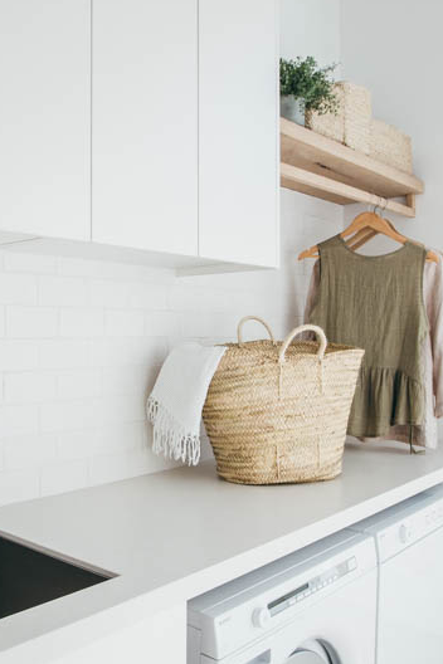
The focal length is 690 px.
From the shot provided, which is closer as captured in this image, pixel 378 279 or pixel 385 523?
pixel 385 523

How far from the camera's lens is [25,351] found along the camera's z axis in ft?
5.23

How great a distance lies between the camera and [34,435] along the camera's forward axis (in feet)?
5.29

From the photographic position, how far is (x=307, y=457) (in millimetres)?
1847

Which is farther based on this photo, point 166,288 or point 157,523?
point 166,288

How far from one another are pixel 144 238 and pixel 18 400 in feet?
1.63

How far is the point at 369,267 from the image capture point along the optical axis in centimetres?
243

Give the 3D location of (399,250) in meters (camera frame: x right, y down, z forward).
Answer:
(0.59, -0.27, 2.40)

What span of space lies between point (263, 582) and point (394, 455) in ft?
3.82

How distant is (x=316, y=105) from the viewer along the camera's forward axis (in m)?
2.18

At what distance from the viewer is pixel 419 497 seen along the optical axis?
2010 millimetres

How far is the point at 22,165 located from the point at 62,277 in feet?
1.71

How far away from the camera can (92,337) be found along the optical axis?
1.78m

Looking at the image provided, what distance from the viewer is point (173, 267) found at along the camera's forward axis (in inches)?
74.6

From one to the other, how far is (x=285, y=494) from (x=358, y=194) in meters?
1.17

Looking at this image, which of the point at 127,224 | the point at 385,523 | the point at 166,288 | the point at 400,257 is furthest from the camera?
the point at 400,257

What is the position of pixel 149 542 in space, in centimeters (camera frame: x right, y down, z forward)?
(-14, 41, 129)

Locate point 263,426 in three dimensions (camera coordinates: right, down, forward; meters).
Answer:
(0.10, 0.25, 1.81)

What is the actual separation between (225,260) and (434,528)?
0.92 metres

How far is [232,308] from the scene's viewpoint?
2.30 m

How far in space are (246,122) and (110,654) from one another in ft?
4.16

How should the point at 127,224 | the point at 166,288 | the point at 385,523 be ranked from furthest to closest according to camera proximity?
the point at 166,288 > the point at 385,523 > the point at 127,224
